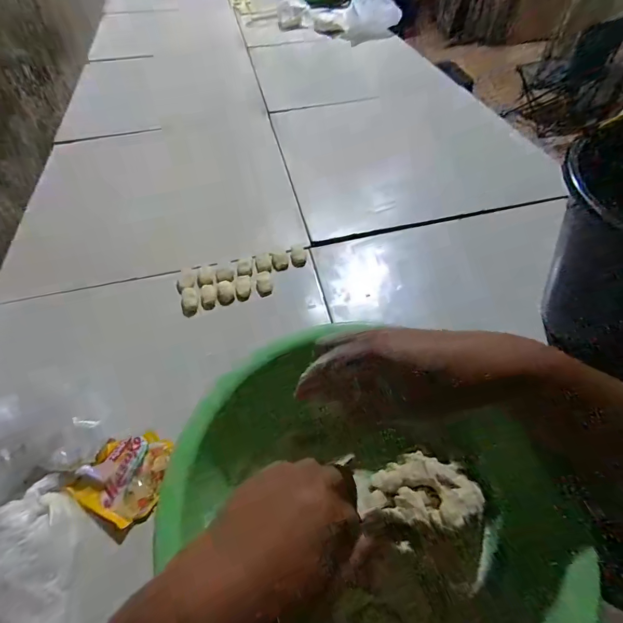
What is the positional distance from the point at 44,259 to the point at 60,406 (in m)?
0.51

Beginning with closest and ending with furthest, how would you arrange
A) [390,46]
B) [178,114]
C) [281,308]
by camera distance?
1. [281,308]
2. [390,46]
3. [178,114]

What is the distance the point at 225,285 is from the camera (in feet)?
1.78

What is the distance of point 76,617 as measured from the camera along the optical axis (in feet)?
1.03

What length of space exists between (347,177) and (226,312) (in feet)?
1.70

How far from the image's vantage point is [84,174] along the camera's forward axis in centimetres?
82.6

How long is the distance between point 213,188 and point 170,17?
37.1 cm

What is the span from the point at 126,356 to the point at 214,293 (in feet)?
0.46

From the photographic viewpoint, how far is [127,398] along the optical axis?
443mm

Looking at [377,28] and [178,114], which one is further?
[377,28]

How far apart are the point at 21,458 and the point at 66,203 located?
24.30 inches

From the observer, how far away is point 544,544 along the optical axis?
11.87 inches

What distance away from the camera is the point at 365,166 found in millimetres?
851

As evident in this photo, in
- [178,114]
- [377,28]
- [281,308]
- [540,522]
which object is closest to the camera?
[540,522]

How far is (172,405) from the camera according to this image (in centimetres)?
47.1

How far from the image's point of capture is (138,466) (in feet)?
1.29

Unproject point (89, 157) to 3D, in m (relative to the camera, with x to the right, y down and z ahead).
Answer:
(-0.489, -0.339, 0.828)

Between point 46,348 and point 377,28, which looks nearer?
point 46,348

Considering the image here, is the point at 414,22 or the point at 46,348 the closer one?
the point at 46,348

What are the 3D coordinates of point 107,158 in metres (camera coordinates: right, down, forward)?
(-0.463, -0.346, 0.851)

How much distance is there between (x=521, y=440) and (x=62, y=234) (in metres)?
0.91

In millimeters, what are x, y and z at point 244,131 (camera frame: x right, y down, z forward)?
(-163, -442, 921)

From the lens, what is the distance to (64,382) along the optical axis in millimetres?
404
